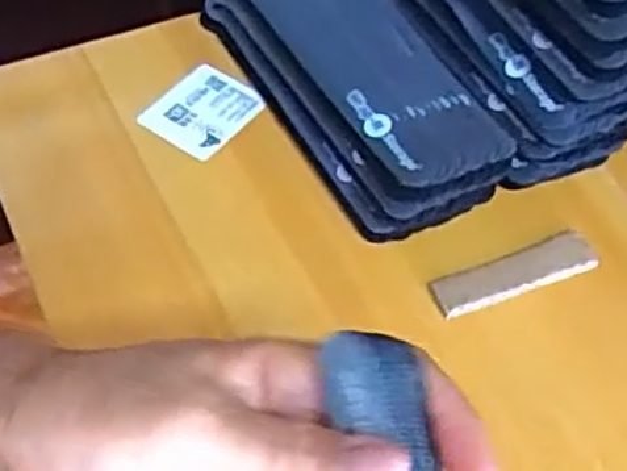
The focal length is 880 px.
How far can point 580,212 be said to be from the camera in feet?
1.52

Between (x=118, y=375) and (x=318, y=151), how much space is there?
0.24m

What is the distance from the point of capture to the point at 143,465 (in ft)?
0.76

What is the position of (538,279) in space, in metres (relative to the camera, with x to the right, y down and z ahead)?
(0.109, 0.021, 0.428)

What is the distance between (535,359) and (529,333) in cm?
1.4

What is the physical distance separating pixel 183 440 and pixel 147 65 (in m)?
0.34

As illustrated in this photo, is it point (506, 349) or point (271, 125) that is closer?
point (506, 349)

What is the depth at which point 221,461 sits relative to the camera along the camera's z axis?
0.23 metres

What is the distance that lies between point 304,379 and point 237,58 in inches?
12.05

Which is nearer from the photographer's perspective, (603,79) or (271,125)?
(603,79)

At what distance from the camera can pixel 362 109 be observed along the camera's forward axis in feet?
1.41

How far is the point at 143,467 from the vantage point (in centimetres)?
23.2

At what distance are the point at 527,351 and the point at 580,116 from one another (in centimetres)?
11.9

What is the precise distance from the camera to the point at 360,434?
226mm

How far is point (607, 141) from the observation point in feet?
1.54

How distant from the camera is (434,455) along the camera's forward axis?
0.729 ft

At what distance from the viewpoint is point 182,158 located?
1.546 ft

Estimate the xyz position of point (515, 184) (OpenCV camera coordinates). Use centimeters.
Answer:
(10.7, -2.7, 46.8)

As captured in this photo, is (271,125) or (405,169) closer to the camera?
(405,169)

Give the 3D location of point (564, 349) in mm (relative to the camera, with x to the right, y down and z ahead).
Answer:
(115, 52, 406)

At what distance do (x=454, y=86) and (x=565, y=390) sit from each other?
0.16 metres
